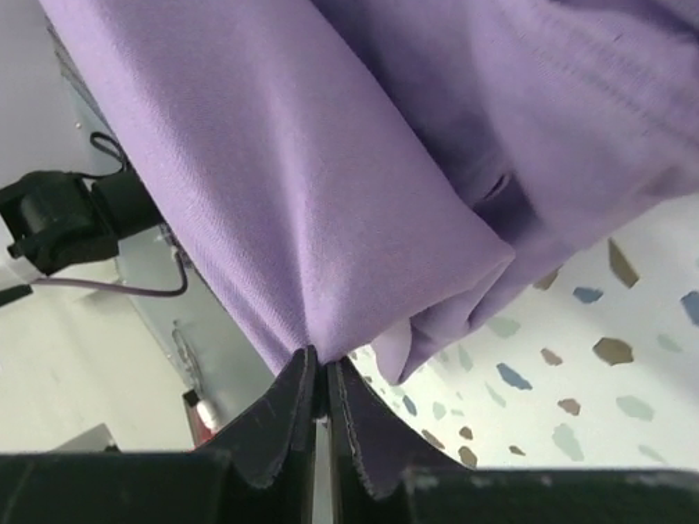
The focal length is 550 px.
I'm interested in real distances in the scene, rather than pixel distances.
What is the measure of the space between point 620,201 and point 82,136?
798mm

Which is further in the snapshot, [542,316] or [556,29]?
[542,316]

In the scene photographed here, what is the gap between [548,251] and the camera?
185mm

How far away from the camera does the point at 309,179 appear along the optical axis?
149 millimetres

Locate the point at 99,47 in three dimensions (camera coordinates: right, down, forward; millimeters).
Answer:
(-75, -64, 163)

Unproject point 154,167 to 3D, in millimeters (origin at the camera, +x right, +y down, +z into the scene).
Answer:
(-58, -28, 162)

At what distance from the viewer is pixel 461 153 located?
18.3 centimetres

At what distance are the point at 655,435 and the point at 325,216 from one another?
159 mm

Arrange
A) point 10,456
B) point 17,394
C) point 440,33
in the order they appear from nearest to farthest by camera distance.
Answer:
point 10,456, point 440,33, point 17,394

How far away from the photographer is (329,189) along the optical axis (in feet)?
0.487

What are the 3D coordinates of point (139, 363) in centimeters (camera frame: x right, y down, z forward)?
(-109.2, 52.9, 276.1)

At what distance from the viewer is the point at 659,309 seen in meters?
0.186

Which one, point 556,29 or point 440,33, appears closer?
point 556,29

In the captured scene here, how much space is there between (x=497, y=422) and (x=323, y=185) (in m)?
0.191

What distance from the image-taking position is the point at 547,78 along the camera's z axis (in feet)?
0.462

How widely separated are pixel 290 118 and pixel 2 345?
3.038 metres

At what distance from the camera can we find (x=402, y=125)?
0.169 meters

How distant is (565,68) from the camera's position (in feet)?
0.444

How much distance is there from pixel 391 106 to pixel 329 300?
0.231 feet

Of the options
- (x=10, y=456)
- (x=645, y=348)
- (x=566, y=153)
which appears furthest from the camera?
(x=645, y=348)

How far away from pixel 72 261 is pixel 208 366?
33.5cm

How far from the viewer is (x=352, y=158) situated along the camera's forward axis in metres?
0.153

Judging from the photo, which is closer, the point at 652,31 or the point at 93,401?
the point at 652,31
